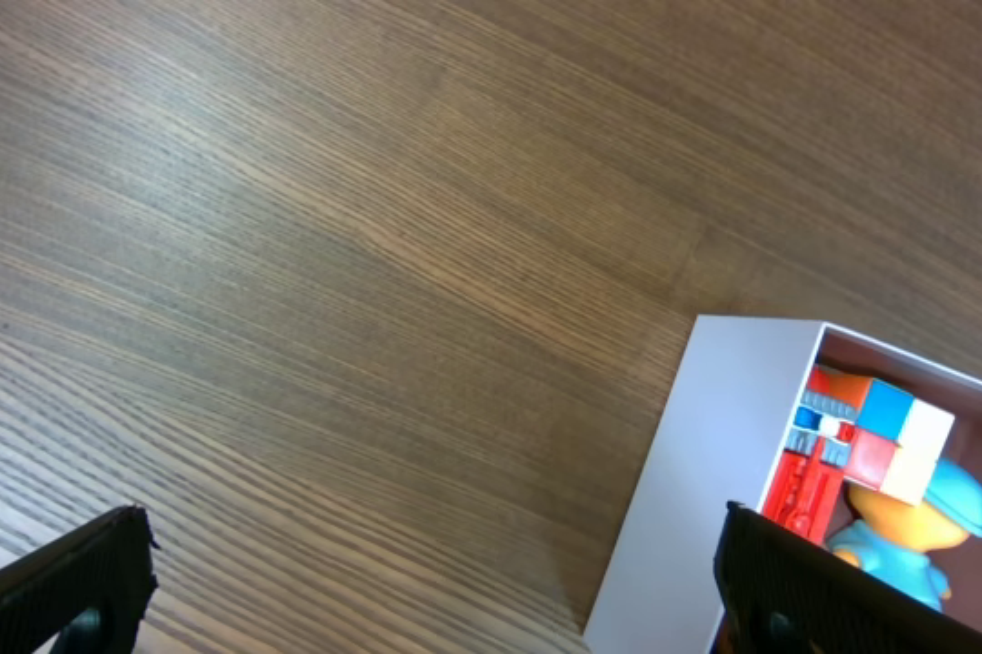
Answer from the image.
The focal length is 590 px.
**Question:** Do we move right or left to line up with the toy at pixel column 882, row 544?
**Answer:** Should be right.

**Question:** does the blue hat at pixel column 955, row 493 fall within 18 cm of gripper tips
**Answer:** Nope

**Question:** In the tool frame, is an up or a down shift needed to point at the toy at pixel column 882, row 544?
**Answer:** For pointing at the toy at pixel column 882, row 544, the required vertical shift in the gripper frame is down.

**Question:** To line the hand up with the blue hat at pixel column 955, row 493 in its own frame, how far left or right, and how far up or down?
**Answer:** It's 26.1 cm right and 13.2 cm down in the gripper's frame.

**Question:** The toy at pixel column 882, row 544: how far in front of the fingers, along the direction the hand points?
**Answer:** About 15.8 cm.

